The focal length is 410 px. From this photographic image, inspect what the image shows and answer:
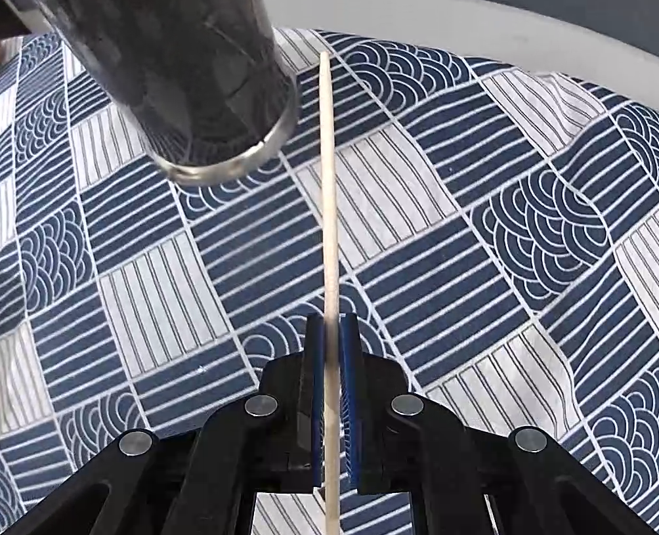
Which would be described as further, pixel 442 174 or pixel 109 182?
pixel 109 182

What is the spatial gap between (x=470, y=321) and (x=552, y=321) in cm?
4.9

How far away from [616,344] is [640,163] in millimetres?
131

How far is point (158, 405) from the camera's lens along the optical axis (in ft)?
0.694

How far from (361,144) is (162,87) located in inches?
5.00

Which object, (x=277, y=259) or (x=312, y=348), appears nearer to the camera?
(x=312, y=348)

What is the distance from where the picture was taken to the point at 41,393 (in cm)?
21.9

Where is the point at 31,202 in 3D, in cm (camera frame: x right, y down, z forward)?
(-24.8, -4.7, 26.6)

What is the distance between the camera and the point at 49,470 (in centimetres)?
20.3

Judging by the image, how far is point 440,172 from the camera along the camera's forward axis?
23.3 cm

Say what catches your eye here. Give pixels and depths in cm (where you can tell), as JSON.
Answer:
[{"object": "chopstick", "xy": [331, 211]}, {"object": "tablecloth", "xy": [520, 216], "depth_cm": 21.9}]

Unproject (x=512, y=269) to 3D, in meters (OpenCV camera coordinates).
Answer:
(0.103, 0.003, 0.212)

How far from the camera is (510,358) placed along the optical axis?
0.198m

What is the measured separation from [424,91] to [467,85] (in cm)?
3.3

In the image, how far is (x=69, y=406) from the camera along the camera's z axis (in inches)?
8.48

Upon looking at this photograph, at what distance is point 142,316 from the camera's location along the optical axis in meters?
0.228

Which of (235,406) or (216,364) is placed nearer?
(235,406)

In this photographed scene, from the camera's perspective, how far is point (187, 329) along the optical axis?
22.3 cm
